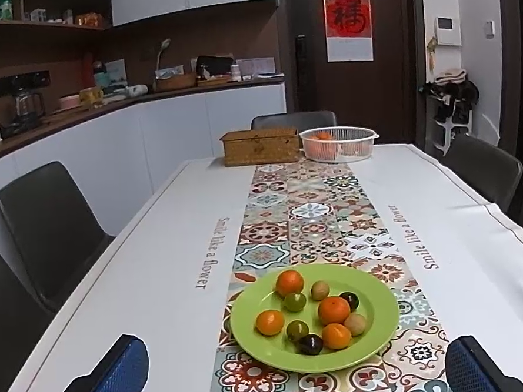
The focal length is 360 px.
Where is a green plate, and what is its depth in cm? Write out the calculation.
Location: (377, 301)
Edge pixels: (230, 322), (398, 314)
Apparent span = √((398 − 230)² + (322 − 314)²) = 168 px
True span ≈ 22.0 cm
Depth = focal length × true span / apparent span = 360 × 22.0 / 168 = 47.1 cm
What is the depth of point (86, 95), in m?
1.834
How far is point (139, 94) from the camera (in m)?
2.013
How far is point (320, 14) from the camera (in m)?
2.215
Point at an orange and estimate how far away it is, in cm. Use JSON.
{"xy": [335, 309], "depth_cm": 44.8}
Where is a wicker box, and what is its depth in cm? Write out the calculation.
Location: (266, 144)
Edge pixels: (224, 149), (299, 143)
Apparent span = √((299 − 224)² + (149 − 143)²) = 75 px
True span ≈ 25.3 cm
Depth = focal length × true span / apparent span = 360 × 25.3 / 75 = 121.4 cm
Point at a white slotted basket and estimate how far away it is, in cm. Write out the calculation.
Location: (351, 142)
Edge pixels: (303, 146), (373, 142)
Apparent span = √((373 − 303)² + (146 − 142)²) = 70 px
True span ≈ 23.4 cm
Depth = focal length × true span / apparent span = 360 × 23.4 / 70 = 120.3 cm
